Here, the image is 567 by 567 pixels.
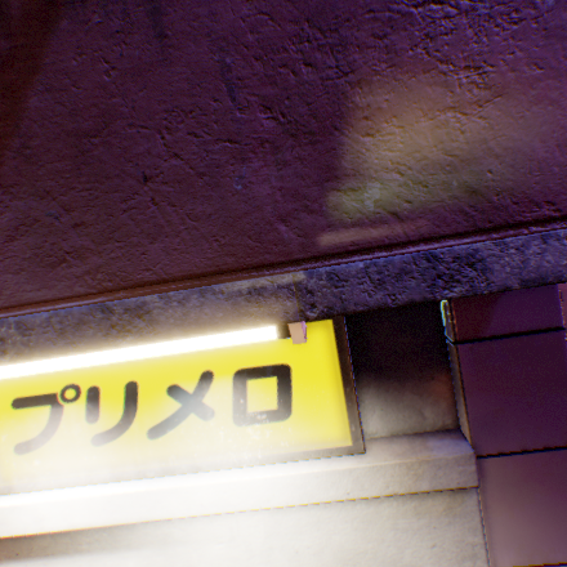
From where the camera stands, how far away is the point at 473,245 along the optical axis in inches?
44.8

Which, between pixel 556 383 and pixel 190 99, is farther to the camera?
pixel 556 383

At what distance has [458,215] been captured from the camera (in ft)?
3.66

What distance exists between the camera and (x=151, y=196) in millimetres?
1252

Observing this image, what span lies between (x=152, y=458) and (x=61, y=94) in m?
1.86

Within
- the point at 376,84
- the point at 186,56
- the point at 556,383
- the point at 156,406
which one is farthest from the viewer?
the point at 156,406

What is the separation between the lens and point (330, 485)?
210 cm

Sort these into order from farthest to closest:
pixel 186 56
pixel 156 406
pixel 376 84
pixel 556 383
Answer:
pixel 156 406
pixel 556 383
pixel 186 56
pixel 376 84

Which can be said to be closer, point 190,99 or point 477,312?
point 190,99

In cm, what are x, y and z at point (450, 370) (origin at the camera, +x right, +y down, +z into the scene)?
(92, 47, 222)

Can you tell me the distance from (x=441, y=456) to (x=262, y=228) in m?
1.52

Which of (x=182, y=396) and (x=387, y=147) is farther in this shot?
(x=182, y=396)

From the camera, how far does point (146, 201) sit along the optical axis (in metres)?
1.26

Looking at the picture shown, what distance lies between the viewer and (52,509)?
7.71 feet

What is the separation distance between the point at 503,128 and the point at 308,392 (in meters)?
1.55

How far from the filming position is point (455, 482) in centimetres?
200

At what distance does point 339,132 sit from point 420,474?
5.57ft

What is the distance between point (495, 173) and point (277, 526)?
6.69 feet

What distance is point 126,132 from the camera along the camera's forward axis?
4.09 feet

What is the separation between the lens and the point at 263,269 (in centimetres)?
124

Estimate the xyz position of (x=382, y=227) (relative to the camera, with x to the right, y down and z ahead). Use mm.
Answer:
(285, -163, 1153)

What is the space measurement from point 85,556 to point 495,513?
86.7 inches

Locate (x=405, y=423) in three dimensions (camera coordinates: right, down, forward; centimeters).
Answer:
(68, 77, 229)
